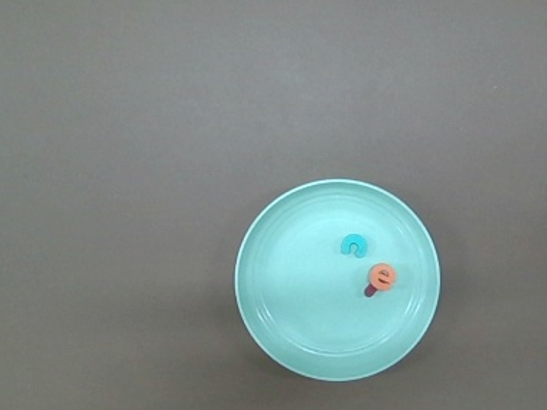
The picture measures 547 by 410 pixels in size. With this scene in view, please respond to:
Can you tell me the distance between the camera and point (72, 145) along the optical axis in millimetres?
570

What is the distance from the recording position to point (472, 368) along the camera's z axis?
0.554 m

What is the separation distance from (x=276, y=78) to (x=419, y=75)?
140 mm

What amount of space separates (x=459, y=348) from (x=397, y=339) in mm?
71

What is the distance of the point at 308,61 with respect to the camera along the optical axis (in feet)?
1.800

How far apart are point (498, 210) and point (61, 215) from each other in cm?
43.7

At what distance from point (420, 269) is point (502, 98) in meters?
0.187

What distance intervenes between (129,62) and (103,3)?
0.061 metres

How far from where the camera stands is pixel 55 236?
0.577 m

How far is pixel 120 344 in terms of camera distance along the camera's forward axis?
1.901 ft

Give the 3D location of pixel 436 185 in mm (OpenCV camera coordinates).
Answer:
(163, -20, 546)

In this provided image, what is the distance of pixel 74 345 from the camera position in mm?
583

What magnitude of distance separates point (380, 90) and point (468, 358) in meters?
0.286

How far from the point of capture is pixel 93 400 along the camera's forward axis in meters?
0.585

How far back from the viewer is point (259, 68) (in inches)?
21.75

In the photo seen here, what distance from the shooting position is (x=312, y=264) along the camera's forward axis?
554 millimetres

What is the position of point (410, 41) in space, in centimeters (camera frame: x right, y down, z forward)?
(13.5, -16.0, 54.0)

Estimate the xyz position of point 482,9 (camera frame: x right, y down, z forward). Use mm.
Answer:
(205, -192, 533)
